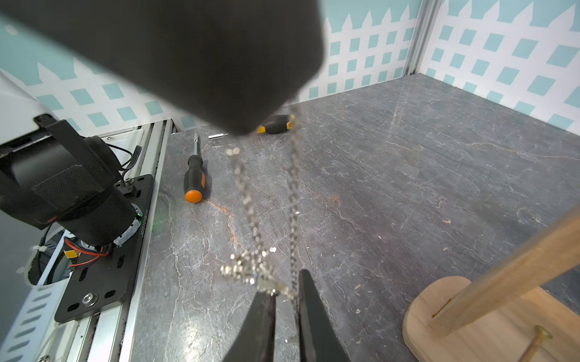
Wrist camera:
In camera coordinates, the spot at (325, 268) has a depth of 23.2 centimetres.
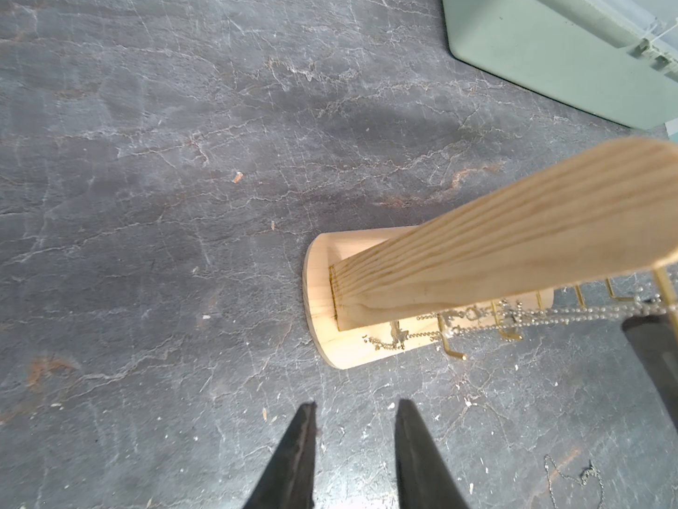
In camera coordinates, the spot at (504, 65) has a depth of 33.8 centimetres.
